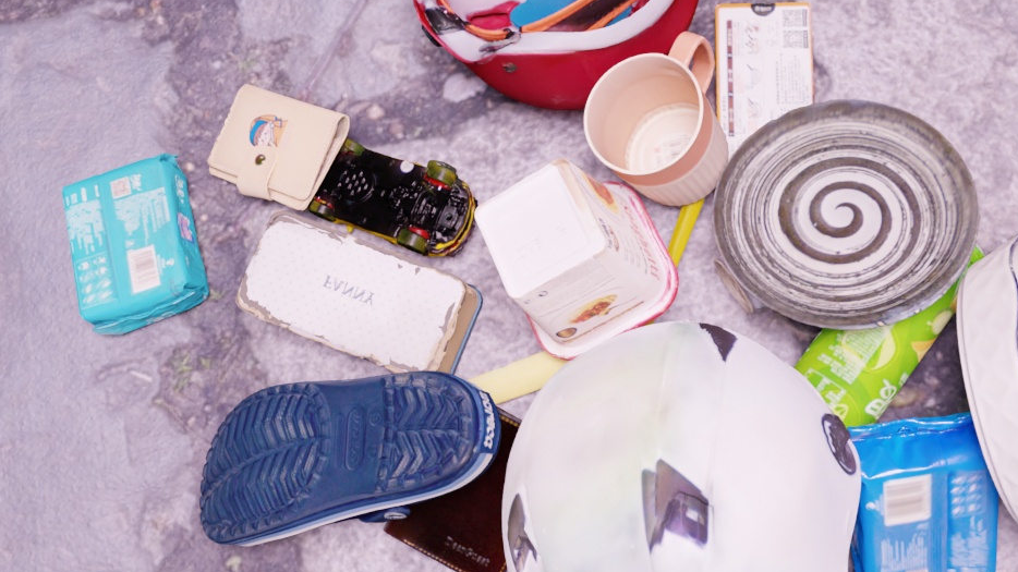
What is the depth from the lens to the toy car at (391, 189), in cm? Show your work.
Edge pixels: (327, 171), (472, 223)
True span parallel to the image plane ≈ 12.1 cm
Span in pixels = sqrt((472 - 327)^2 + (223 - 171)^2) = 154 px
Focal length ≈ 1000 px
Distance = focal length * true span / span in pixels = 1000 * 12.1 / 154 = 78.6 cm
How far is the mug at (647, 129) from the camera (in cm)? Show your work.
Edge pixels: (681, 33), (680, 206)
True span parallel to the image plane ≈ 12.3 cm
Span in pixels = sqrt((681 - 680)^2 + (206 - 33)^2) = 173 px
Distance = focal length * true span / span in pixels = 1000 * 12.3 / 173 = 71.1 cm
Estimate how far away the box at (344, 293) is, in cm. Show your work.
Edge pixels: (252, 254), (465, 342)
True span parallel to the image plane ≈ 17.6 cm
Span in pixels = sqrt((465 - 252)^2 + (342 - 254)^2) = 230 px
Distance = focal length * true span / span in pixels = 1000 * 17.6 / 230 = 76.5 cm
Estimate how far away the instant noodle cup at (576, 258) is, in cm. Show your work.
Edge pixels: (543, 166), (627, 330)
True span parallel to the image plane ≈ 13.1 cm
Span in pixels = sqrt((627 - 543)^2 + (330 - 166)^2) = 184 px
Distance = focal length * true span / span in pixels = 1000 * 13.1 / 184 = 71.2 cm
